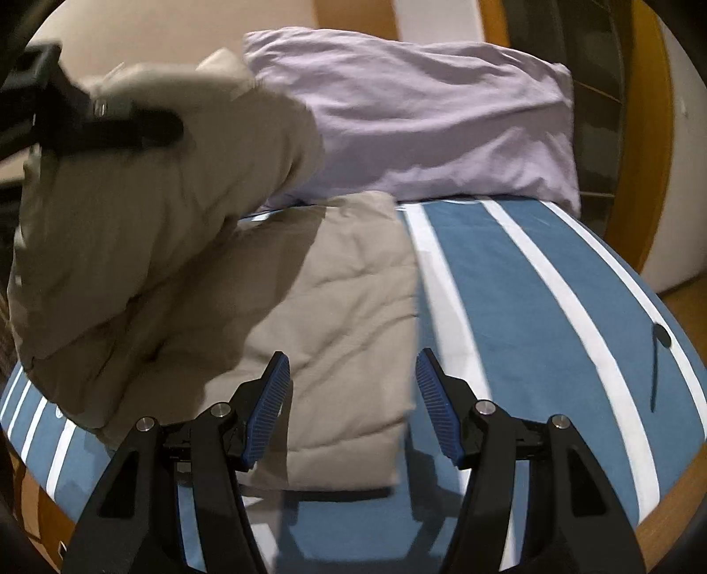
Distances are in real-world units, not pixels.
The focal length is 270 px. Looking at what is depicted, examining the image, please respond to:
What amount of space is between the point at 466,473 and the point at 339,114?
439 mm

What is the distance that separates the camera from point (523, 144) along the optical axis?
1.209 ft

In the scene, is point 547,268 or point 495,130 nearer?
point 547,268

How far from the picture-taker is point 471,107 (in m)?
0.344

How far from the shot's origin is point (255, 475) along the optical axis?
9.6 cm

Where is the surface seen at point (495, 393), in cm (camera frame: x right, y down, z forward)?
(9.6, 7.3, 15.5)

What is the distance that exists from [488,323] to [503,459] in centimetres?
17.1

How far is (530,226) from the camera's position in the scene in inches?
12.58

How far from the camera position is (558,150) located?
0.381 meters

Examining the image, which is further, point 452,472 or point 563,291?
point 563,291

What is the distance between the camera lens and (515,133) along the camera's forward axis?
14.17 inches

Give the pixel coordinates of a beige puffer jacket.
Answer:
[309, 318]

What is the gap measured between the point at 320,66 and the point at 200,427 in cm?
46.8

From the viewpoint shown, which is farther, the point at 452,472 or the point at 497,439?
the point at 452,472

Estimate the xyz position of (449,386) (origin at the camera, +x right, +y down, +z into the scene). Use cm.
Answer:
(3.3, 3.4, 8.4)

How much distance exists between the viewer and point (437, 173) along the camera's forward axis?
385 mm

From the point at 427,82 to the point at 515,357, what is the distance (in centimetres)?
42.1

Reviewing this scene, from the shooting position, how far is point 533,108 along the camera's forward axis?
1.117 ft
